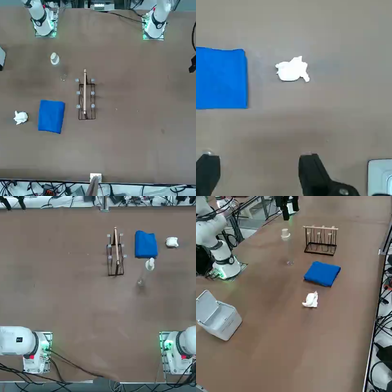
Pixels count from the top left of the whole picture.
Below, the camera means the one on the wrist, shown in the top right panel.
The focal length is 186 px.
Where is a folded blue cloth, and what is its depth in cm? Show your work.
Pixel: (218, 78)
Endpoints: (217, 49), (217, 108)
Span in the image = 108 - 49 = 59 px
Real span ≈ 18.2 cm
Depth = focal length · real span / span in the image = 186 · 18.2 / 59 = 57.4 cm
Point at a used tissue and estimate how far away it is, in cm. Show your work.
Pixel: (292, 71)
Endpoints: (276, 72), (306, 68)
Span in the image = √((306 - 276)² + (72 - 68)²) = 30 px
Real span ≈ 9.6 cm
Depth = focal length · real span / span in the image = 186 · 9.6 / 30 = 59.5 cm
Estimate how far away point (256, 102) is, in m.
0.599
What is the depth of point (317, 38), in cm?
57.9
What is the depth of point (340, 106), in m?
0.601
